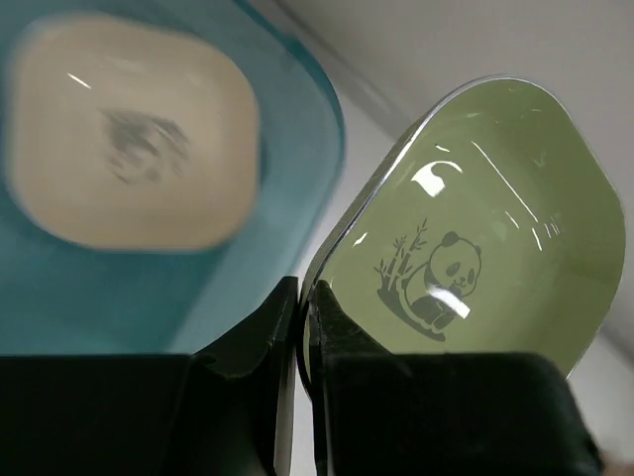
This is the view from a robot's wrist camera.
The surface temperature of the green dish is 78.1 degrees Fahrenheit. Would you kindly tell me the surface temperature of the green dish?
The surface temperature of the green dish is 78.1 degrees Fahrenheit.
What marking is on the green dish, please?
A panda beside bamboo
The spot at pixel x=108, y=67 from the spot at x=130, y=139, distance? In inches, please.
1.8
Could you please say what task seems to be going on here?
The gripper seems to be moving a green dish to or from a blue container that holds another dish.
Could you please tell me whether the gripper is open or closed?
The gripper looks closed, with its fingers pinching the rim of a green dish.
